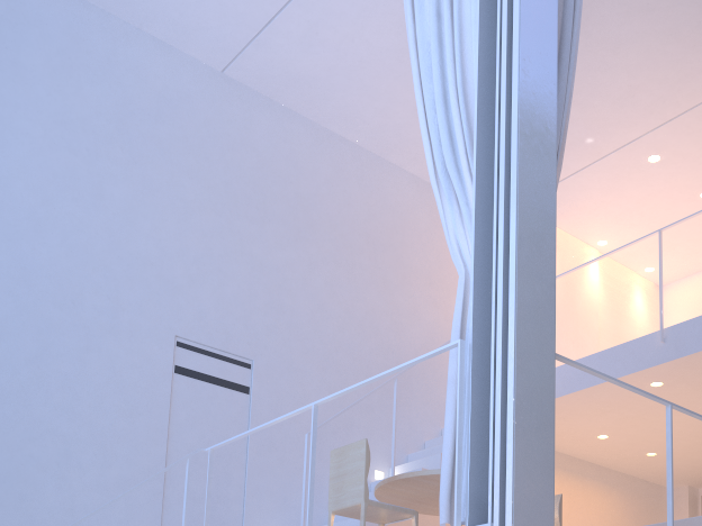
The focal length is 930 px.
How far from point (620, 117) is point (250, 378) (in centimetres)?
212

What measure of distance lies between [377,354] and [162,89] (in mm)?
1455

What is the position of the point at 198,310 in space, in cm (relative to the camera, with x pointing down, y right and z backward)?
(20, -64, -408)

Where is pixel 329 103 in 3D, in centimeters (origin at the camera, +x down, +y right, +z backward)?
(-68, -10, -477)

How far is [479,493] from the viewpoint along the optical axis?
2.27 m

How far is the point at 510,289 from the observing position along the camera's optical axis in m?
2.39

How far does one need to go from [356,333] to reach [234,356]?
0.71m

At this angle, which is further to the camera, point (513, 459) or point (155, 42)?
point (155, 42)

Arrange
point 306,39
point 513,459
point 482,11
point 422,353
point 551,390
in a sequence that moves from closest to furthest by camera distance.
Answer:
point 513,459 → point 551,390 → point 482,11 → point 306,39 → point 422,353

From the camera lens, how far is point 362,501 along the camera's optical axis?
2.83 meters

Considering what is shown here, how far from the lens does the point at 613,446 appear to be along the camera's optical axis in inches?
208

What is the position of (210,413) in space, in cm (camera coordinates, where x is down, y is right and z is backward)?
(61, -59, -393)

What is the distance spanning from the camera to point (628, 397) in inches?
181

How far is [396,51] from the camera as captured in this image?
4.44 metres

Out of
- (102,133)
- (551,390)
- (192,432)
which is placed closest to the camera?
(551,390)

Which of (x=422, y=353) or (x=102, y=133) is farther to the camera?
(x=422, y=353)

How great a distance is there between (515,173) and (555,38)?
0.48m

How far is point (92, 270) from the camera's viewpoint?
3.85 metres

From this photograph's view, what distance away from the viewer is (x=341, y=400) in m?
4.38

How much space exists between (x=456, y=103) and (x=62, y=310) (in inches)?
66.3

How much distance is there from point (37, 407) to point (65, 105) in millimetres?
1229

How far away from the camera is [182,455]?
3.77m
